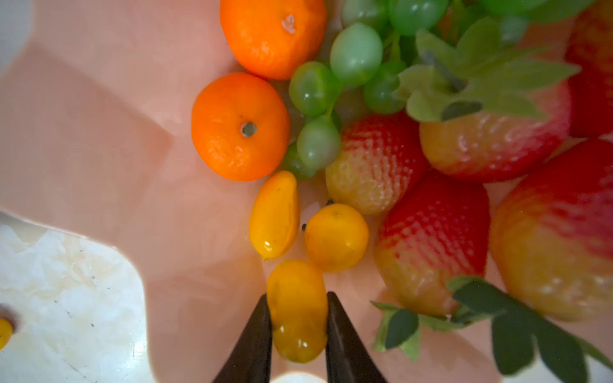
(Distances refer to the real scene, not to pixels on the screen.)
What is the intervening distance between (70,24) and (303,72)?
0.085m

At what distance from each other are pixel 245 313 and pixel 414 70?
116 mm

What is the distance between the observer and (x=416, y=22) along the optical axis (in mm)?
72

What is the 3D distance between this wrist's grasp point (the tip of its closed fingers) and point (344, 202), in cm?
4.8

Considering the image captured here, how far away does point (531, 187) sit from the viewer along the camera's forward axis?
7.3 cm

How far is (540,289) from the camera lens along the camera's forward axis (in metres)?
0.066

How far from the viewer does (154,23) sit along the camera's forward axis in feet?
0.291

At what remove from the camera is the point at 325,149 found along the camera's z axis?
0.089m

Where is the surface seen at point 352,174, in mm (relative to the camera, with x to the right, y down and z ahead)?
(23, -4, 93)

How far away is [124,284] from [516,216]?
0.229 m

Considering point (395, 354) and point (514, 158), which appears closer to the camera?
point (514, 158)

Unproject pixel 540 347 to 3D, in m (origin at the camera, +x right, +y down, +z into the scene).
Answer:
(0.070, 0.044, 0.062)

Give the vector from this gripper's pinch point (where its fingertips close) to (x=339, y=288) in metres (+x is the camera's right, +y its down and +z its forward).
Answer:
(0.020, -0.001, 0.015)

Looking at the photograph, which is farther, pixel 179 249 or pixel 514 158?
pixel 179 249

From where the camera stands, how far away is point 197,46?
9.9 centimetres

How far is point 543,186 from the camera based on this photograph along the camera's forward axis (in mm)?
70

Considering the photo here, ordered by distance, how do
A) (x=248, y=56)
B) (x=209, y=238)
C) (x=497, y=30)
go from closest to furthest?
(x=497, y=30)
(x=248, y=56)
(x=209, y=238)

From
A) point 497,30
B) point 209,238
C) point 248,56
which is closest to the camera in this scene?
point 497,30

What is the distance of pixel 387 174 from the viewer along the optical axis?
92 mm

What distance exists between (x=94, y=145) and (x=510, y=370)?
16.0 cm

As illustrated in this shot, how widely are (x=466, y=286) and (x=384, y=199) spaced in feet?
0.131

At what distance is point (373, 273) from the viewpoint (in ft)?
0.368

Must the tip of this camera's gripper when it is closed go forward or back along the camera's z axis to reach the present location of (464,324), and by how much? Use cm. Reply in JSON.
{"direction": "back", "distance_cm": 1.8}

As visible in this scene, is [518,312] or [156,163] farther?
[156,163]

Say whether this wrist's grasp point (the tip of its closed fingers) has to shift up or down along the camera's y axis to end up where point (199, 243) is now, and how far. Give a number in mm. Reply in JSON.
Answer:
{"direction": "up", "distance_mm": 24}

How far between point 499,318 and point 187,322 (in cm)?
11.6

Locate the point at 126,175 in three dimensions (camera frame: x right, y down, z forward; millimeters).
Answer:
(-74, -4, 92)
